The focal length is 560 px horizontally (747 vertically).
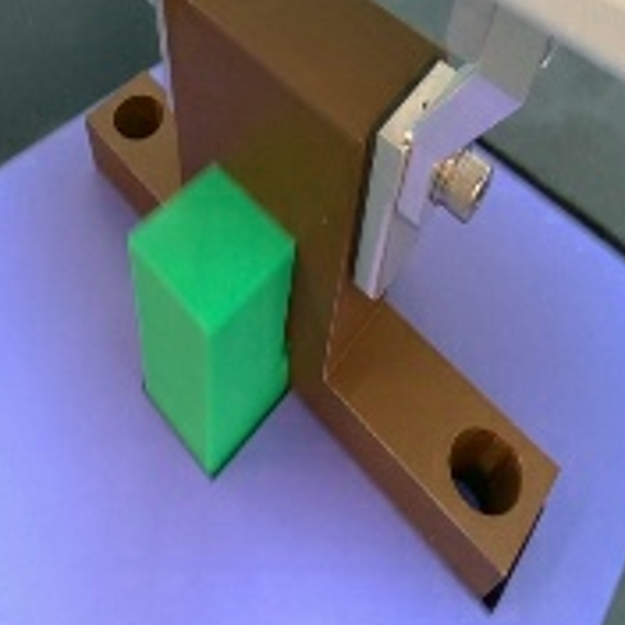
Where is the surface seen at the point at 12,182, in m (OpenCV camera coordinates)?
(-0.117, -0.038, 0.204)

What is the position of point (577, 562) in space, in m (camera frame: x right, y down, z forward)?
(0.076, 0.054, 0.171)

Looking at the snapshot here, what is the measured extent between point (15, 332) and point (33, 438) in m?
0.032

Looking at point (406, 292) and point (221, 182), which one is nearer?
point (221, 182)

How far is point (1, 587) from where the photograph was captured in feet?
0.455

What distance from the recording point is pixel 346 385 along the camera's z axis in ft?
0.534

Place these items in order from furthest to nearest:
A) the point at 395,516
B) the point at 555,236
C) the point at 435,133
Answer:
the point at 555,236 > the point at 395,516 > the point at 435,133

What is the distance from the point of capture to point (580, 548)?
17.3 centimetres

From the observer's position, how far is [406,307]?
206mm

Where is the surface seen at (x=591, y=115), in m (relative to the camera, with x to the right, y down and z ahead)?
(0.151, -0.081, 0.315)

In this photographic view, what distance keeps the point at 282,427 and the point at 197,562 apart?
41 millimetres

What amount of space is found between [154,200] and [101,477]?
0.073 metres

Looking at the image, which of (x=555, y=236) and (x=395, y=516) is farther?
(x=555, y=236)

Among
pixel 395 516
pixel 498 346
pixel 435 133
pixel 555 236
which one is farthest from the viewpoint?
pixel 555 236

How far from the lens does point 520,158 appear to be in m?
0.332

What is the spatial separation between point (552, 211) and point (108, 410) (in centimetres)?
18.9

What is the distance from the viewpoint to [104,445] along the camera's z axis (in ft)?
0.531

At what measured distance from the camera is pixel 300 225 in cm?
13.1

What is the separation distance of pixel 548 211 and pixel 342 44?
157mm

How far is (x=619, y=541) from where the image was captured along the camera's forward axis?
0.177 m

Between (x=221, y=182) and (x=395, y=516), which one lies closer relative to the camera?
(x=221, y=182)

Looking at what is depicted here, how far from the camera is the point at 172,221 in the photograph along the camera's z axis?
5.34 inches
